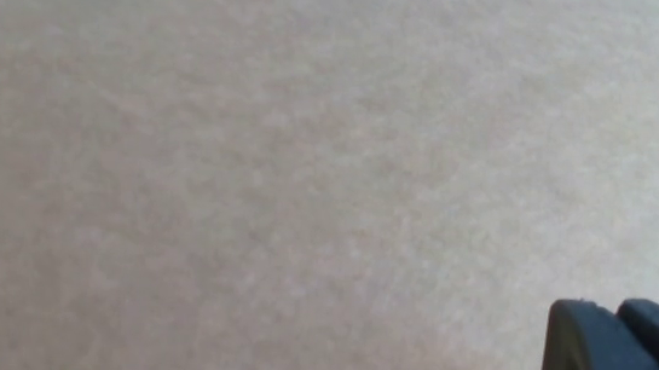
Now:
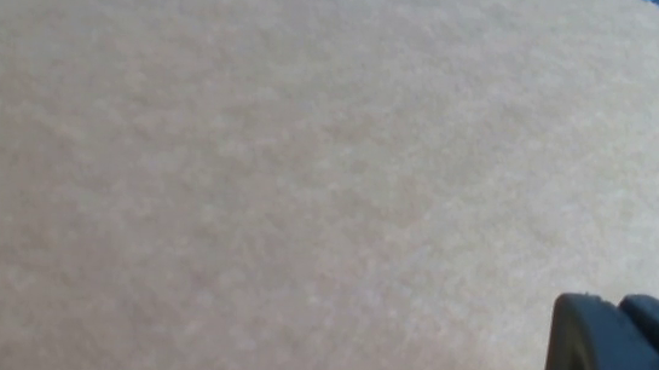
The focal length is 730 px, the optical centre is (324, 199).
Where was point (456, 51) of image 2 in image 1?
[475, 27]
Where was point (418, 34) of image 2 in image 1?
[440, 11]
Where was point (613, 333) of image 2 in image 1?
on the gripper
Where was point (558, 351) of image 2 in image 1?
on the gripper
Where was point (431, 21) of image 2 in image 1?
out of view
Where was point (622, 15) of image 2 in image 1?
out of view
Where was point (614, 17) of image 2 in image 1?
out of view
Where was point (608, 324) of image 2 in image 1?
on the gripper
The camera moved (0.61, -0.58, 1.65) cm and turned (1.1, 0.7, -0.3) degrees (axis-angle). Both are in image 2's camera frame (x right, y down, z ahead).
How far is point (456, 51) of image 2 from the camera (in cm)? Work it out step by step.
Match in image 1: (475, 27)
Lens distortion: small
Without the rotation = (475, 27) rotated by (-1.1, -0.7, 0.3) degrees = (466, 43)
Parallax in x = 466 - 456 = 10 px
Pixels from centre = 466 - 324 = 142 px
Depth = (focal length * move right - pixels from centre * move ahead) / parallax = (730 * 0.61 - 142 * 1.65) / 10 = (445.3 - 234.3) / 10 = 211 / 10 = 21.1 cm
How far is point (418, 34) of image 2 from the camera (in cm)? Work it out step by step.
Match in image 1: (440, 11)
Lens distortion: small
Without the rotation = (440, 11) rotated by (-1.1, -0.7, 0.3) degrees = (431, 27)
Parallax in x = 431 - 418 = 13 px
Pixels from centre = 431 - 324 = 107 px
Depth = (focal length * move right - pixels from centre * move ahead) / parallax = (730 * 0.61 - 107 * 1.65) / 13 = (445.3 - 176.55) / 13 = 268.75 / 13 = 20.7 cm
